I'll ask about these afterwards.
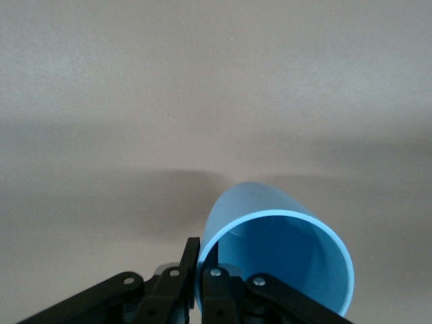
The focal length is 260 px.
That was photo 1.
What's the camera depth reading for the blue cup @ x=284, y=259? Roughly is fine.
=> About 8 inches
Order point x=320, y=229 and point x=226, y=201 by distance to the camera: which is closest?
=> Point x=320, y=229
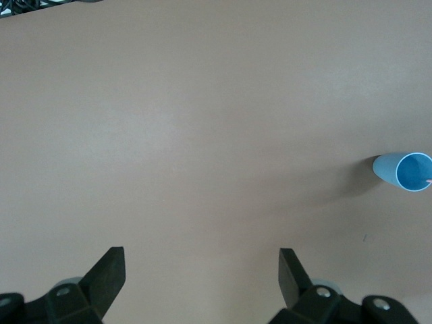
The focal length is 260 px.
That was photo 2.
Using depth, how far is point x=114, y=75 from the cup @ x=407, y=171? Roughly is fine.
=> About 28 inches
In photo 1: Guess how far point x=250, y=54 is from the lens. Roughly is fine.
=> About 10 inches
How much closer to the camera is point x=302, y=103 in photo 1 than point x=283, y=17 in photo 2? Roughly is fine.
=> 13 inches
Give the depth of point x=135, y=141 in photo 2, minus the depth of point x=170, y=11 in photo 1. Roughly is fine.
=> 15 inches
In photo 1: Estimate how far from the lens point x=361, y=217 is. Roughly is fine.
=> About 12 inches
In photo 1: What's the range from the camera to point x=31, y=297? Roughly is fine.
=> About 11 inches
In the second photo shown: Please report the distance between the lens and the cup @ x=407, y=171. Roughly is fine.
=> About 23 inches
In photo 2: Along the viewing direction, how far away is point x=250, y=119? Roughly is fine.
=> About 24 inches
